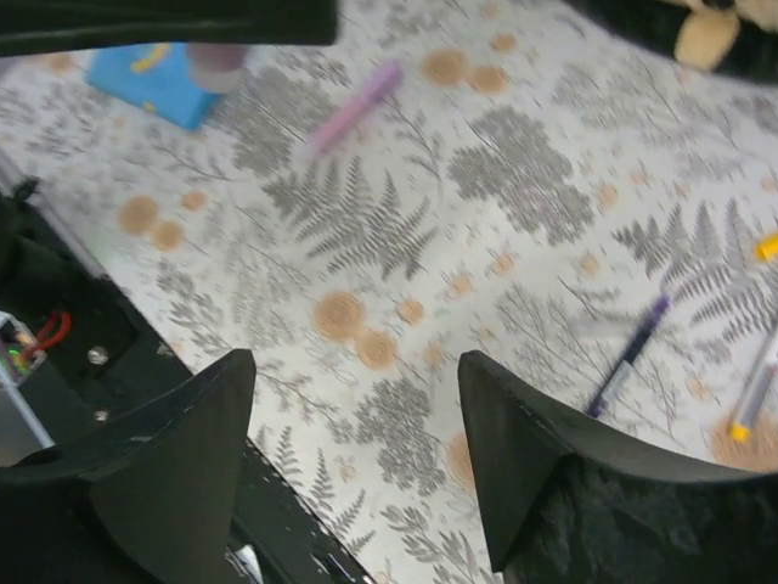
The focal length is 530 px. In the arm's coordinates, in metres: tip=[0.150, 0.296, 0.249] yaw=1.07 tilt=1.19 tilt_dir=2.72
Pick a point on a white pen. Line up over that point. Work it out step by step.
White pen: at (764, 374)
Where the gripper would land: (429, 424)
Error right in the picture ≈ 0.219 m
Error up in the picture ≈ 0.026 m
Picture right, in the arm's axes = (cos(yaw), sin(yaw)) = (cos(1.07), sin(1.07)) = (0.480, 0.877)
Picture up, in the arm's axes = (-sin(yaw), cos(yaw)) = (-0.877, 0.480)
Move = error right × picture right + error up × picture up = 0.219 × (0.480, 0.877) + 0.026 × (-0.877, 0.480) = (0.082, 0.205) m
New position = tip + move = (0.150, 0.296) + (0.082, 0.205) = (0.232, 0.501) m
Length of the move = √(0.082² + 0.205²) = 0.221 m
Lined up before the move (within 0.02 m)? 0.221 ≥ 0.02, so no
